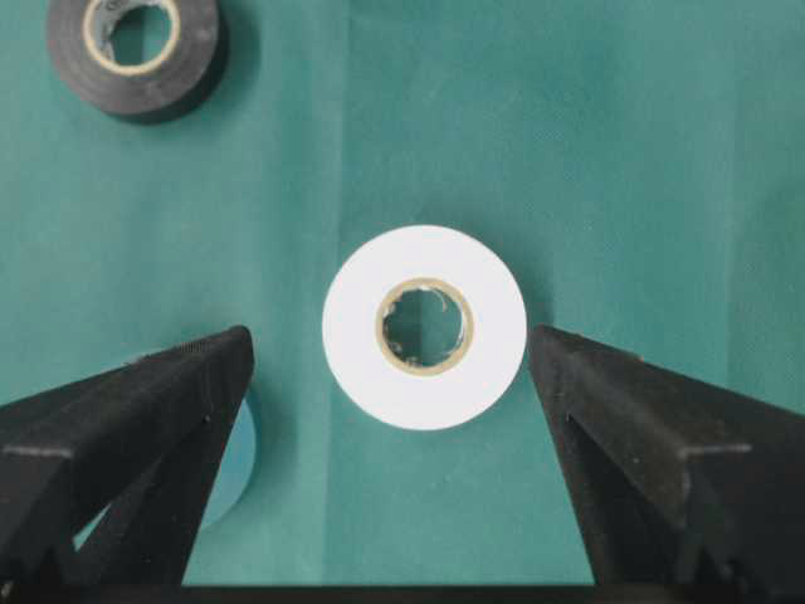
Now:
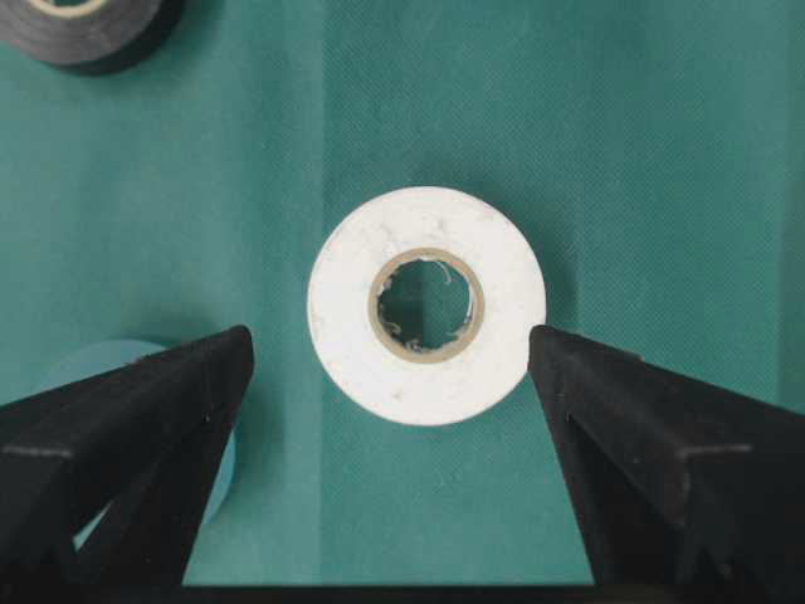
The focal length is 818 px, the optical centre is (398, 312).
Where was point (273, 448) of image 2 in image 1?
[287, 450]
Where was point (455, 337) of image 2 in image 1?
[448, 356]
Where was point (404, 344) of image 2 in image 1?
[404, 360]
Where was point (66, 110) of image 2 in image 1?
[120, 152]
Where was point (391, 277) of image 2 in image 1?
[395, 303]
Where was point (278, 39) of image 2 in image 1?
[305, 99]
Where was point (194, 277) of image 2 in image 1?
[224, 298]
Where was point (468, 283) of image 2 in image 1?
[461, 310]
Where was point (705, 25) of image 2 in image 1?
[664, 99]
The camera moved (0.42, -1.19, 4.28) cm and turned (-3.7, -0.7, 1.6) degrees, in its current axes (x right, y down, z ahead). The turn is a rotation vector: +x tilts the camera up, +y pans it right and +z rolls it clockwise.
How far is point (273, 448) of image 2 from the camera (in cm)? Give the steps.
In image 1: (287, 450)
Lens distortion: small
With the camera's turn undone = (287, 450) rotated by (3.7, 0.7, -1.6) degrees = (301, 399)
Parallax in y = 399 - 448 = -49 px
Pixels from centre = 399 - 312 = 87 px
Depth = (focal length * move down - pixels from centre * move ahead) / parallax = (818 * (-1.19) - 87 * 4.28) / (-49) = (-973.42 - 372.36) / (-49) = -1345.78 / (-49) = 27.5 cm
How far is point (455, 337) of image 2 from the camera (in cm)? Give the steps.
In image 1: (448, 356)
Lens distortion: small
With the camera's turn undone = (448, 356) rotated by (3.7, 0.7, -1.6) degrees = (458, 302)
Parallax in y = 302 - 337 = -35 px
Pixels from centre = 302 - 312 = -10 px
Depth = (focal length * move down - pixels from centre * move ahead) / parallax = (818 * (-1.19) - (-10) * 4.28) / (-35) = (-973.42 - (-42.8)) / (-35) = -930.62 / (-35) = 26.6 cm
